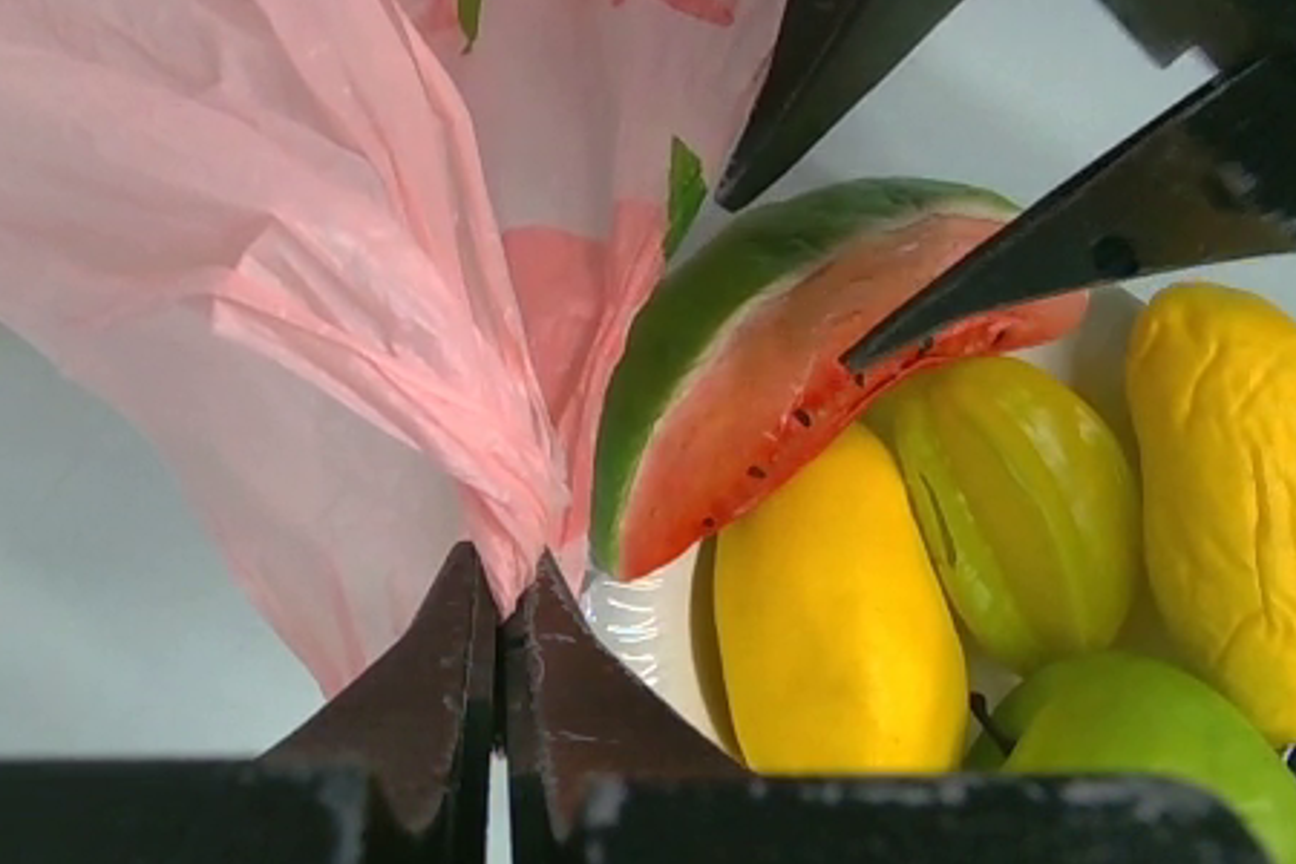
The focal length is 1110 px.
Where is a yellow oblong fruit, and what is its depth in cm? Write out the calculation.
Position in the image: (1262, 568)
Opposite edges: (1214, 285), (1293, 742)
Size in the image = sqrt((1293 - 1214)^2 + (742 - 285)^2) = 464 px
Actual size ≈ 11.8 cm
Distance from the camera = focal length * actual size / size in the image = 1110 * 11.8 / 464 = 28.2 cm
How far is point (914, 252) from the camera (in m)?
0.251
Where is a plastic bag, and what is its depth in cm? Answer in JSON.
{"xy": [283, 73], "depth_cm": 17.2}
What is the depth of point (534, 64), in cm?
23.5
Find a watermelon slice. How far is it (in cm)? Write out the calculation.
Position in the image: (730, 390)
Opposite edges: (726, 229), (840, 429)
Size in the image = sqrt((840 - 726)^2 + (429 - 229)^2) = 230 px
Actual size ≈ 5.6 cm
Distance from the camera = focal length * actual size / size in the image = 1110 * 5.6 / 230 = 27.0 cm
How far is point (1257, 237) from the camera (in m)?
0.150
